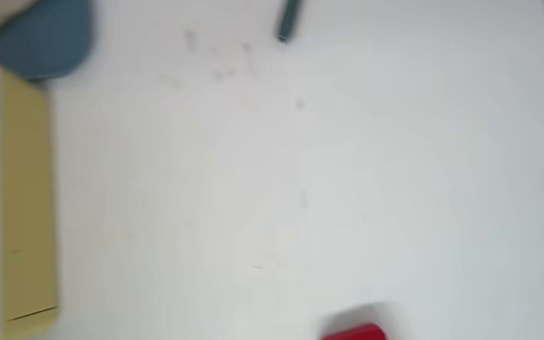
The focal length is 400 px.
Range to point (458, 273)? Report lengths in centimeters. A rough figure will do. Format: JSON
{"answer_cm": 34}
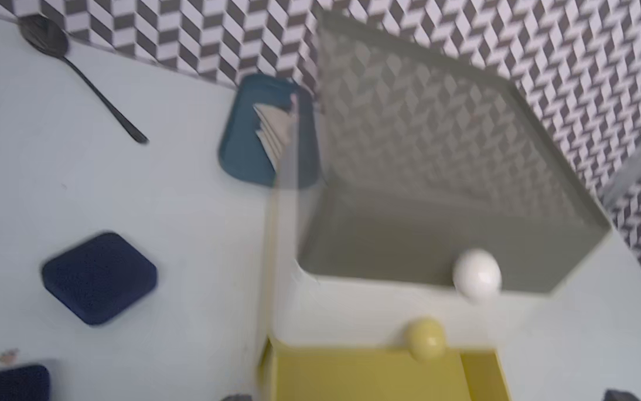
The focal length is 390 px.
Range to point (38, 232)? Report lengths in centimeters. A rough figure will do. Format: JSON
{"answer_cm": 38}
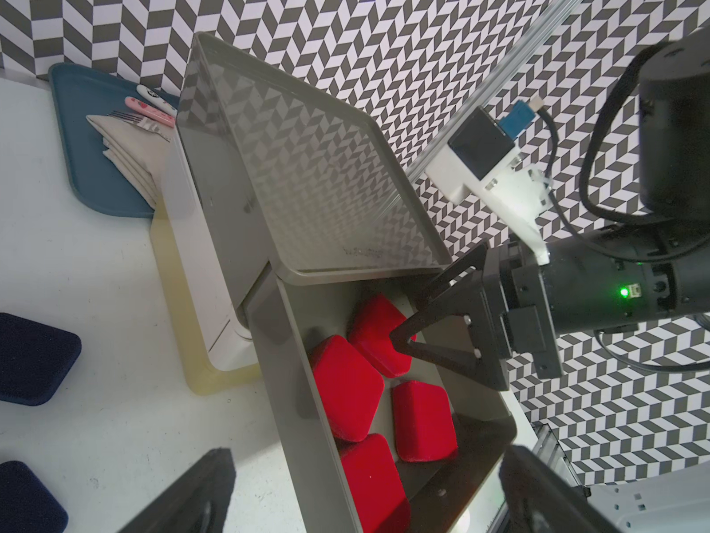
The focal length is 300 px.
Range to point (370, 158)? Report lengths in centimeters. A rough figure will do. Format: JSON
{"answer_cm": 33}
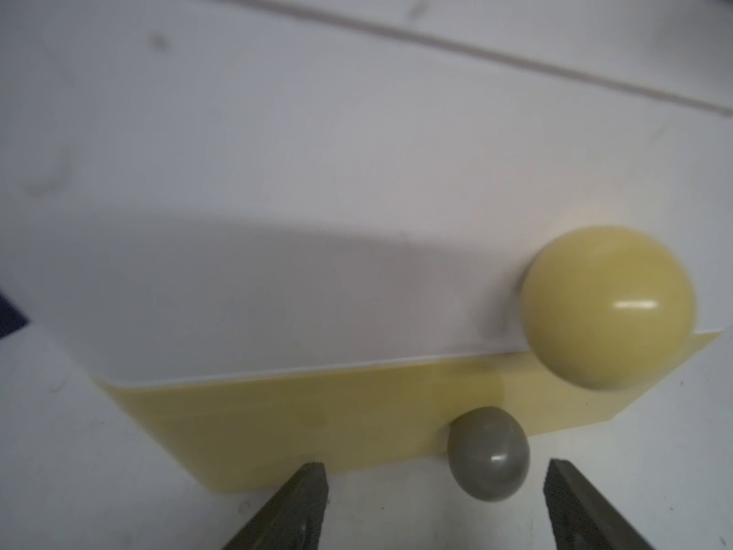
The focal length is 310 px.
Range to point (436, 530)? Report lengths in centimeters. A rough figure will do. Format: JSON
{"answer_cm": 11}
